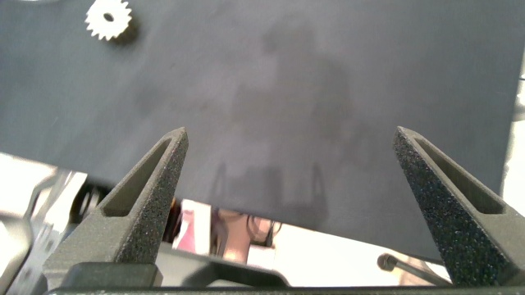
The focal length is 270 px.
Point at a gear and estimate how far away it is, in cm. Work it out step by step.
Location: (108, 20)
Edge pixels: (85, 20), (130, 20)
Apparent span = 130 − 85 = 45 px
Physical span ≈ 4.5 cm
Distance = focal length × physical span / apparent span = 270 × 4.5 / 45 = 27.0 cm
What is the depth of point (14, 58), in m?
0.288
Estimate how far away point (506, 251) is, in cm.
6.6
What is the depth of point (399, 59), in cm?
31.1
